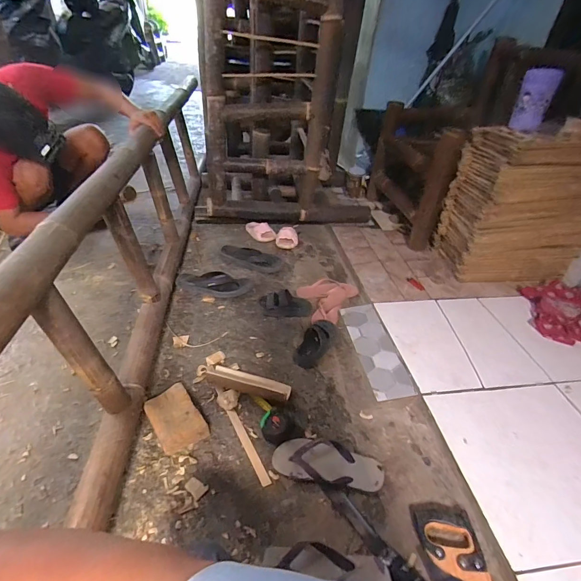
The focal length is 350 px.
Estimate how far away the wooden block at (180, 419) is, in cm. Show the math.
Endpoints: (157, 395), (190, 450)
Physical span ≈ 16.7 cm
Span in pixels = √((190 - 157)² + (450 - 395)²) = 64 px
Depth = focal length · physical span / span in pixels = 350 · 16.7 / 64 = 91.3 cm
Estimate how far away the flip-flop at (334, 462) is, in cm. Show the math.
Endpoints: (272, 453), (384, 476)
Physical span ≈ 27.6 cm
Span in pixels = √((384 - 272)² + (476 - 453)²) = 114 px
Depth = focal length · physical span / span in pixels = 350 · 27.6 / 114 = 84.7 cm
